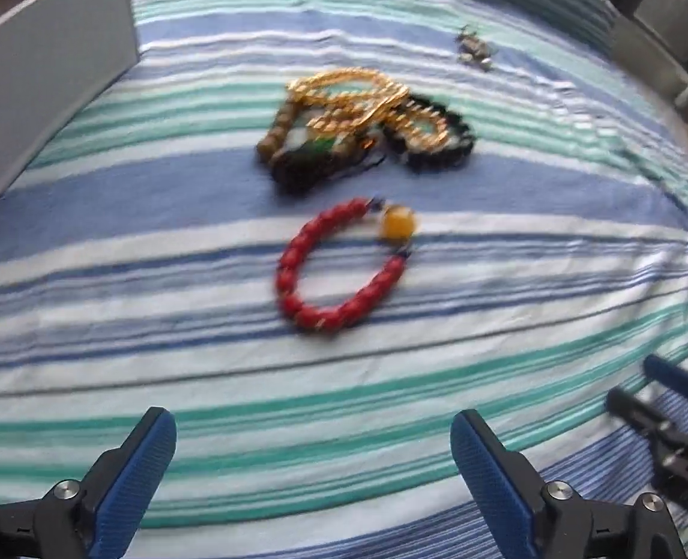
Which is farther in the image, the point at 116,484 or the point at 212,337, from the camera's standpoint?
the point at 212,337

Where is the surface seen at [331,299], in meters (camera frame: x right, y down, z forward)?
(-0.005, 0.009, 0.164)

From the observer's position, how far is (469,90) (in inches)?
10.72

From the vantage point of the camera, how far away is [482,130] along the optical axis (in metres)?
0.25

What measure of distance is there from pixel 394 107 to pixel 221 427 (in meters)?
0.21

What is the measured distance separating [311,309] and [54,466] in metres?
0.13

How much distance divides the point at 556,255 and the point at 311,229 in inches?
6.18

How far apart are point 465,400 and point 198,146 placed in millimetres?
190

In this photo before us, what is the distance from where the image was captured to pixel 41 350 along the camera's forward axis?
122mm

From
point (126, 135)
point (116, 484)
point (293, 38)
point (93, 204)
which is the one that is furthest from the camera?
point (293, 38)

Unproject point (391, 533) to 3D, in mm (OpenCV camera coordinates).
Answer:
(22, 102, 125)

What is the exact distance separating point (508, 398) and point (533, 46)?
47.2cm

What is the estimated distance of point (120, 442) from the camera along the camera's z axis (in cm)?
11.7

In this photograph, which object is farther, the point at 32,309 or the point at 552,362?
the point at 552,362

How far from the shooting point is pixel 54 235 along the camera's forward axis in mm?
146

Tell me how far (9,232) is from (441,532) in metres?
0.26

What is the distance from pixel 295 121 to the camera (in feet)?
0.68

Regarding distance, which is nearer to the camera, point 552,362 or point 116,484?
point 116,484

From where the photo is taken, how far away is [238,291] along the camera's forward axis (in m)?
0.16

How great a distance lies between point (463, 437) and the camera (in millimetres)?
103

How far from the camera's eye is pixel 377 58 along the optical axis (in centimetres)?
26.2

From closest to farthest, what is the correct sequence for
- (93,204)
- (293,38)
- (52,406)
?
(52,406) < (93,204) < (293,38)

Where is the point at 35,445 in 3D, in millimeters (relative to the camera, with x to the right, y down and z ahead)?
(-130, 68, 104)
